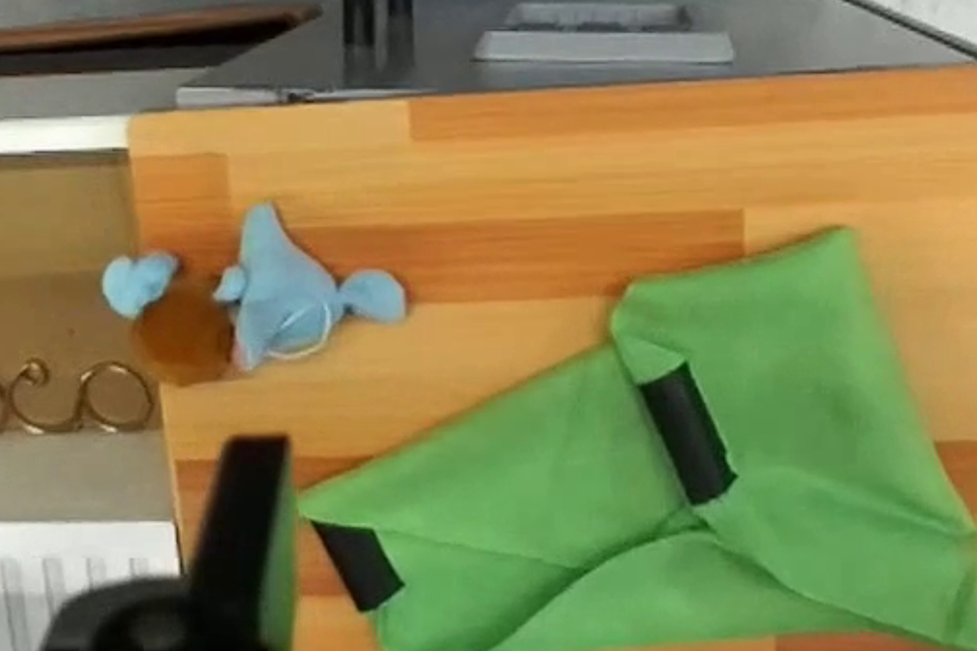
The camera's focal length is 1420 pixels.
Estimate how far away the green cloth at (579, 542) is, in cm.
55.7
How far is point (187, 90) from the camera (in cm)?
55.8
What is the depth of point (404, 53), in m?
0.652
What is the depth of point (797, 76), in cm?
51.0
